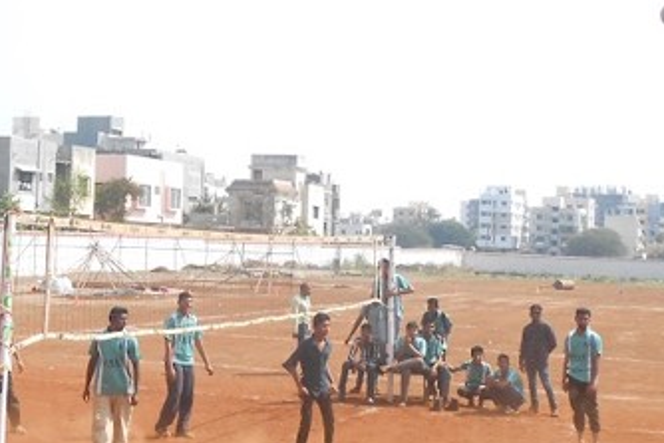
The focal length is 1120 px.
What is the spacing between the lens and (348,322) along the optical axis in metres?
41.3

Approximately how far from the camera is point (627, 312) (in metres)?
55.4

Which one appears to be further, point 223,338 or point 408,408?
point 223,338

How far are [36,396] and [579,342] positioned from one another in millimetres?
9639

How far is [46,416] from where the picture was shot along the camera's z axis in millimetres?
17946

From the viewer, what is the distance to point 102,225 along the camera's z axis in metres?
65.0

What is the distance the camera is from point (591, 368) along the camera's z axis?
53.7 feet

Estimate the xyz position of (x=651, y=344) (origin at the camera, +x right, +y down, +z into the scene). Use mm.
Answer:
(10316, 4022, 37769)

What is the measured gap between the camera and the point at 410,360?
2136cm

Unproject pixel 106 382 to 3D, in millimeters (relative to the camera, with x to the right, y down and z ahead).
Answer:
(-2756, 1971, 13484)

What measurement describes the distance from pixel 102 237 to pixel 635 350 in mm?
31169

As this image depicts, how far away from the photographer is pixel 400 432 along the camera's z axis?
18.1 meters

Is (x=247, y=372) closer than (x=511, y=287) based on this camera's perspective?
Yes

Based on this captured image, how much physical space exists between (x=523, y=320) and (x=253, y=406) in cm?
2899

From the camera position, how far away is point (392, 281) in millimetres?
22603

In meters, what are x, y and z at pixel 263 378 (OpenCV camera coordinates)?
(-1.50, 3.40, 24.23)

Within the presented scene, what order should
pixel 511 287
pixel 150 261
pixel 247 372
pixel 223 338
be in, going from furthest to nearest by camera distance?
pixel 511 287
pixel 150 261
pixel 223 338
pixel 247 372

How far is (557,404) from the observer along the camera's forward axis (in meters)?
21.9

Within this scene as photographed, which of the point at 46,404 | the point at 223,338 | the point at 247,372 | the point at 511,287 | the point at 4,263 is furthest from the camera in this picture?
the point at 511,287

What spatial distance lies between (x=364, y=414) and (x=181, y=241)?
4640 cm

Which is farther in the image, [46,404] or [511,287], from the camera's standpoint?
[511,287]

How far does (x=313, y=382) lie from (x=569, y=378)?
412 centimetres

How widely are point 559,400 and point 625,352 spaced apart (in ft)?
42.2
